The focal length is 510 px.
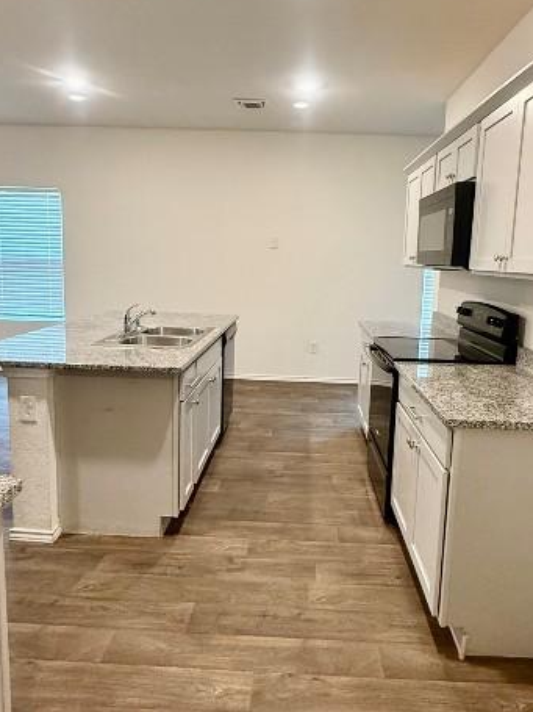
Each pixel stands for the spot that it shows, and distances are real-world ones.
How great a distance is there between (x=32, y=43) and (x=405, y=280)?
409 centimetres

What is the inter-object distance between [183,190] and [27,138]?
1.85 meters

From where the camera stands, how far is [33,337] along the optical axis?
10.3 ft

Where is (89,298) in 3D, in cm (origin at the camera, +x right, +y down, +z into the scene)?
(-203, -69, 596)

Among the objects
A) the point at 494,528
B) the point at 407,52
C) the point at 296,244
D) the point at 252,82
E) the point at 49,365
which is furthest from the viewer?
the point at 296,244

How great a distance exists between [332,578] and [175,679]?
843mm

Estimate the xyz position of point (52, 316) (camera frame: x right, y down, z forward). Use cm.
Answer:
(-248, -48, 605)

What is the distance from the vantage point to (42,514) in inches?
107

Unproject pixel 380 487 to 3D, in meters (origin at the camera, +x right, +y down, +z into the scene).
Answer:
(0.69, 0.78, 3.09)

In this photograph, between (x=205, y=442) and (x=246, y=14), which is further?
(x=205, y=442)

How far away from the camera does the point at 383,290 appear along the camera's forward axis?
18.7 ft

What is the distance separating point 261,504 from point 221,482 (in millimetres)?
390

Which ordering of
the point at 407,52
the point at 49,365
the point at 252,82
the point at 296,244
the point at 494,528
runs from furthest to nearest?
the point at 296,244 → the point at 252,82 → the point at 407,52 → the point at 49,365 → the point at 494,528

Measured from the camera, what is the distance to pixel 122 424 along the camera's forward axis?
267cm

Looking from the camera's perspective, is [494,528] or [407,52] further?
[407,52]

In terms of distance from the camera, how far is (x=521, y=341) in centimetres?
267

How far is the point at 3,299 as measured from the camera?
607 cm

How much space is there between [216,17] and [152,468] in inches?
97.9

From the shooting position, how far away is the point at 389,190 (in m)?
5.50

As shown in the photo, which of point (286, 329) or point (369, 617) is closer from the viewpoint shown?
point (369, 617)

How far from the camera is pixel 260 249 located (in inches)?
225

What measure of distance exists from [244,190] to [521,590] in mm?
4740

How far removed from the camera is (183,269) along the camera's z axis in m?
5.80
